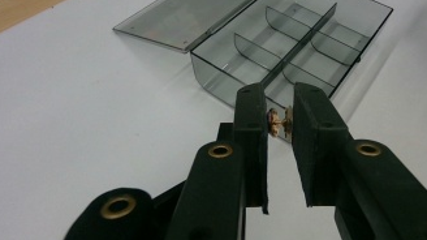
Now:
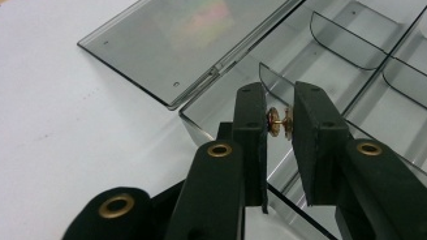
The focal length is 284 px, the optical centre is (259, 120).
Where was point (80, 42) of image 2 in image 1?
[114, 27]
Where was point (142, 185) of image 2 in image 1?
[163, 105]
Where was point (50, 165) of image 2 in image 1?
[102, 96]
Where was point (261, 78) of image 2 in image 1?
[235, 44]
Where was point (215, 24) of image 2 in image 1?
[204, 17]
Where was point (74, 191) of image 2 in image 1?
[120, 109]
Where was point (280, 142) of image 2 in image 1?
[249, 80]
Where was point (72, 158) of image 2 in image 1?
[116, 93]
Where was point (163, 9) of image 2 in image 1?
[169, 9]
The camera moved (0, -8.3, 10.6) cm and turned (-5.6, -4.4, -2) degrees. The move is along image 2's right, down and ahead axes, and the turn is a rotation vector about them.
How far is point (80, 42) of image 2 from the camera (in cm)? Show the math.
In image 1: (114, 27)
Lens distortion: small
Without the rotation = (114, 27) rotated by (5.6, 4.4, 2) degrees = (139, -6)
Parallax in x = 139 - 80 = 59 px
Pixels from centre = 139 - 259 = -120 px
Depth = (focal length · move right - pixels from centre · move ahead) / parallax = (284 · 0 - (-120) · 10.6) / 59 = (0 - (-1272)) / 59 = 1272 / 59 = 21.6 cm
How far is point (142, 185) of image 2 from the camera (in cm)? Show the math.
In image 1: (163, 105)
Lens distortion: small
Without the rotation = (163, 105) rotated by (5.6, 4.4, 2) degrees = (187, 75)
Parallax in y = 75 - 185 = -110 px
Pixels from centre = 75 - 120 = -45 px
Depth = (focal length · move down - pixels from centre · move ahead) / parallax = (284 · (-8.3) - (-45) · 10.6) / (-110) = (-2357.2 - (-477)) / (-110) = -1880.2 / (-110) = 17.1 cm
